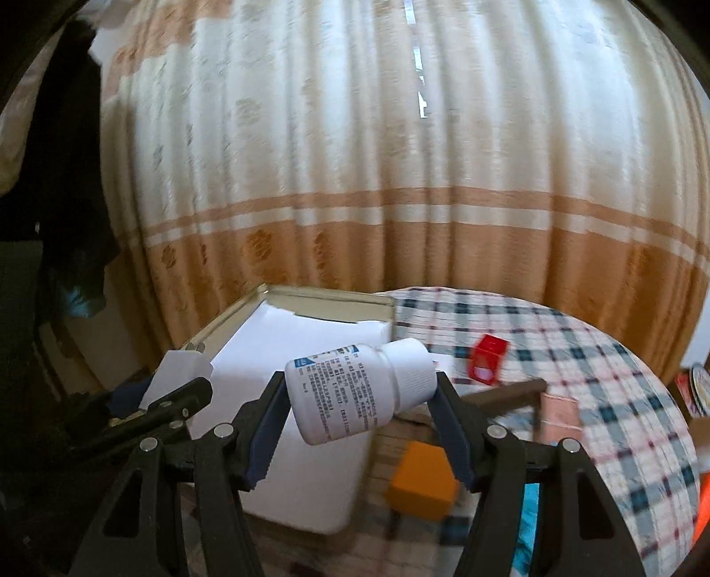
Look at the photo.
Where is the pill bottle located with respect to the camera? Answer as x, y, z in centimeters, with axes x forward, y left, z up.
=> (9.1, 0.4, -3.0)
